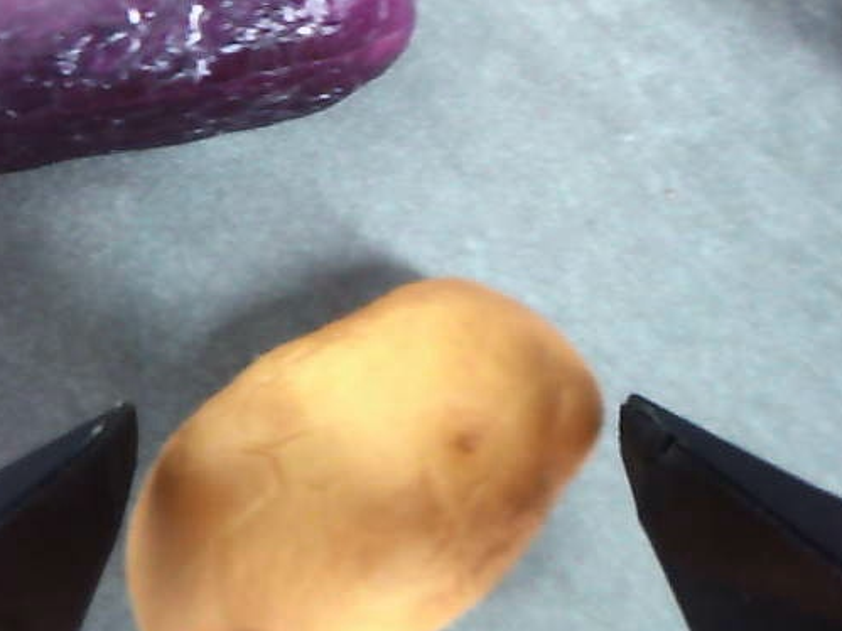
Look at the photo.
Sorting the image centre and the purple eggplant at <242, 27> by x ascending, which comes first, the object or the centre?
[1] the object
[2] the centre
[1]
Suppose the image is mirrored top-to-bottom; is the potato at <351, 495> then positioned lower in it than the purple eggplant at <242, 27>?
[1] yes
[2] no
[2]
